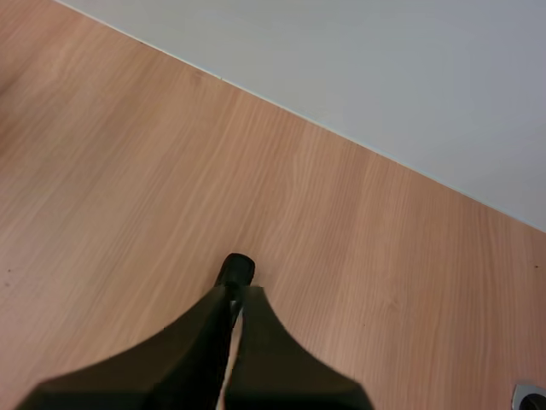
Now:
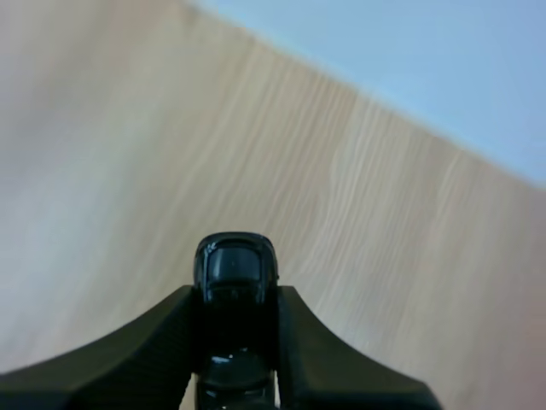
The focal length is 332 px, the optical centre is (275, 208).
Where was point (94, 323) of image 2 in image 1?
[149, 262]
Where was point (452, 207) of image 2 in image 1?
[372, 189]
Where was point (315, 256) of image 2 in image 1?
[286, 220]
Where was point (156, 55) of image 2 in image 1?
[177, 102]
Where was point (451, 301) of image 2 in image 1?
[377, 247]
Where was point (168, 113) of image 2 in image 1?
[187, 136]
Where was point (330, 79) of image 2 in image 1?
[288, 114]
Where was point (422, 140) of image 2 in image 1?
[350, 149]
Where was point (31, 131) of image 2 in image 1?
[102, 148]
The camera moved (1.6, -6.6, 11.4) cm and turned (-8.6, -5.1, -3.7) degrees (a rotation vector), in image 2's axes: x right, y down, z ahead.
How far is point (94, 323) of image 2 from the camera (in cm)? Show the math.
In image 1: (149, 262)
Lens distortion: small
Corrected for the turn = (149, 262) rotated by (8.6, 5.1, 3.7) degrees = (182, 204)
Parallax in y = 204 - 323 = -119 px
Pixels from centre = 204 - 208 = -4 px
Depth = (focal length * move down - pixels from centre * move ahead) / parallax = (332 * (-6.6) - (-4) * 11.4) / (-119) = (-2191.2 - (-45.6)) / (-119) = -2145.6 / (-119) = 18.0 cm
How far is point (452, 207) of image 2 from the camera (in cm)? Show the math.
In image 1: (372, 189)
Lens distortion: small
Corrected for the turn = (372, 189) rotated by (8.6, 5.1, 3.7) degrees = (410, 144)
Parallax in y = 144 - 207 = -63 px
Pixels from centre = 144 - 208 = -64 px
Depth = (focal length * move down - pixels from centre * move ahead) / parallax = (332 * (-6.6) - (-64) * 11.4) / (-63) = (-2191.2 - (-729.6)) / (-63) = -1461.6 / (-63) = 23.2 cm
